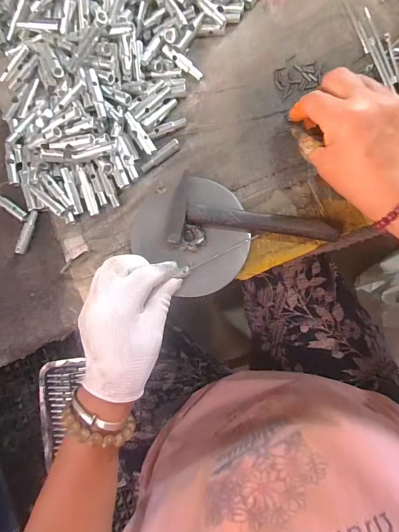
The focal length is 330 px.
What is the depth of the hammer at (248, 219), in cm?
34.6
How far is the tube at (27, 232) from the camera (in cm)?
37.5
